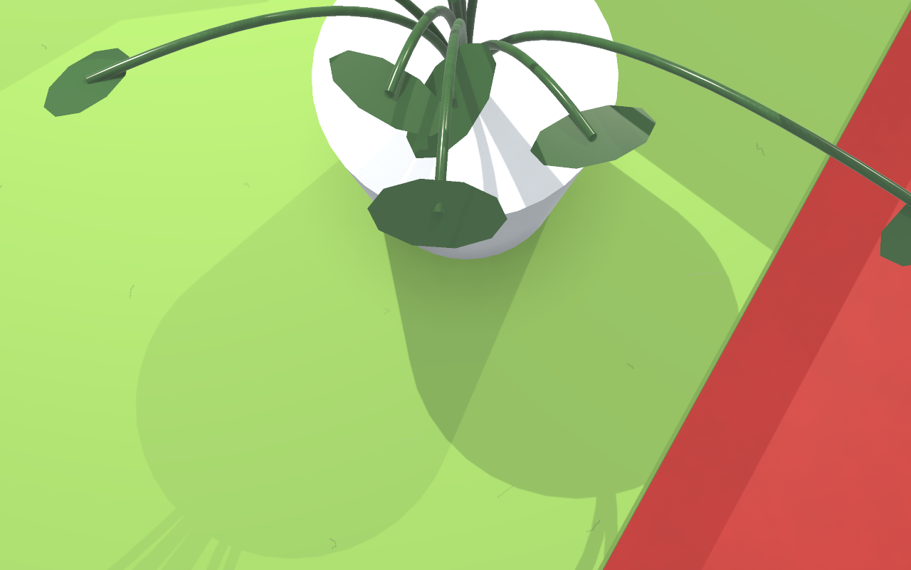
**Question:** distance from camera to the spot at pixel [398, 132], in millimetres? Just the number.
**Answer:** 837

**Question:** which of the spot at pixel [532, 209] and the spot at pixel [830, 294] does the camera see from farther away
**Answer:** spot at pixel [830, 294]

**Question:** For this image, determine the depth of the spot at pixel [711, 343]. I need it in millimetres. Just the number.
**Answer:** 935

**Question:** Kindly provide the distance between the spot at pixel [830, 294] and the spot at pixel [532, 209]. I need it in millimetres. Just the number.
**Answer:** 1120

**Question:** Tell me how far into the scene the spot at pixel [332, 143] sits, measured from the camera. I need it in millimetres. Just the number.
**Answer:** 836

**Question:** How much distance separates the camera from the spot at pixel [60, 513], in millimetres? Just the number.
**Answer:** 915

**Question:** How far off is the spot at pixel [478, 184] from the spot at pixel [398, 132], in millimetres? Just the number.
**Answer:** 43

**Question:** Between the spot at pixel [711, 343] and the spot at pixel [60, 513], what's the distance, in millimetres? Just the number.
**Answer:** 330

